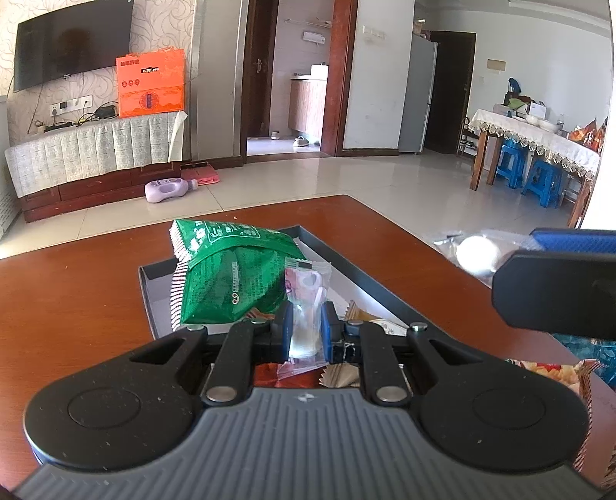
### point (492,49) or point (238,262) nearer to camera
Looking at point (492,49) and point (238,262), what sits nearer the lens is point (238,262).

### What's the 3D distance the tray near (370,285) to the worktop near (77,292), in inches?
The distance of the tray near (370,285) from the worktop near (77,292) is about 11.9 inches.

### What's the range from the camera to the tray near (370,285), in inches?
The tray near (370,285) lies at roughly 9.3 inches from the camera.

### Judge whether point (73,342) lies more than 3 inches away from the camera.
Yes.

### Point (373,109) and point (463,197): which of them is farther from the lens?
Ranking point (373,109) and point (463,197) by depth, the farther comes out as point (373,109).

